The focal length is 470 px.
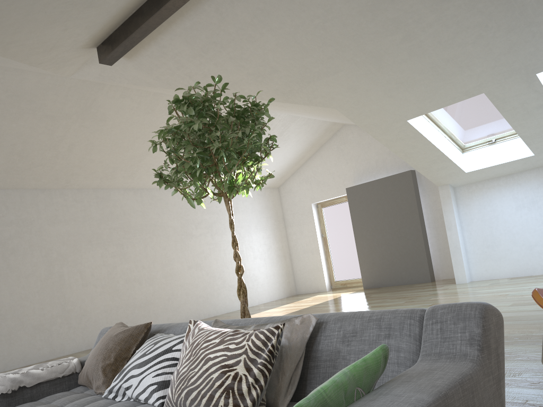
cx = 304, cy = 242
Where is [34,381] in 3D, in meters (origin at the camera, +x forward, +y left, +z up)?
(2.53, 1.45, -0.75)

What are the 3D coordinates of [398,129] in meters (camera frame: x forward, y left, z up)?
(6.56, -1.32, 1.57)

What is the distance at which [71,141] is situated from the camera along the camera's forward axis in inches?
279

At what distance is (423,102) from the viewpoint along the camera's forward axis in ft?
19.4

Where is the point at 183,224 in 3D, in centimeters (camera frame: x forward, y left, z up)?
(975, 249, 38)

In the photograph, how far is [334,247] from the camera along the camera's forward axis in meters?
11.3

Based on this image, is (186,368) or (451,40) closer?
(186,368)

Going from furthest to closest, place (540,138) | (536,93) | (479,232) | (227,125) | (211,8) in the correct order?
(479,232)
(540,138)
(536,93)
(211,8)
(227,125)

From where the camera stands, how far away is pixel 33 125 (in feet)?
21.2

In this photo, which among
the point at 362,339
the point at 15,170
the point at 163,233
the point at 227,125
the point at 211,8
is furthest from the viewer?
the point at 163,233

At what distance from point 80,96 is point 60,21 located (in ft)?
7.70

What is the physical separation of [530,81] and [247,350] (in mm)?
5211

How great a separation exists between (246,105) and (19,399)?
2.03 metres

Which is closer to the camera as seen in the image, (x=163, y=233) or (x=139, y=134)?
(x=139, y=134)

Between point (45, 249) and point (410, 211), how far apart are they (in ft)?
21.6

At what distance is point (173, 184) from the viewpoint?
2773mm

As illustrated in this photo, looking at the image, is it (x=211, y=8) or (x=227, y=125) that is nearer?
(x=227, y=125)

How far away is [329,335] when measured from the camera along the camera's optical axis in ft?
5.72

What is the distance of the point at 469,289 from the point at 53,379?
6011mm

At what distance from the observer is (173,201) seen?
31.6 feet

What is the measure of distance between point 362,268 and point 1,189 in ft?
22.3

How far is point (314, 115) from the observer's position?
8.32 meters

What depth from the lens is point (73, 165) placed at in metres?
7.62
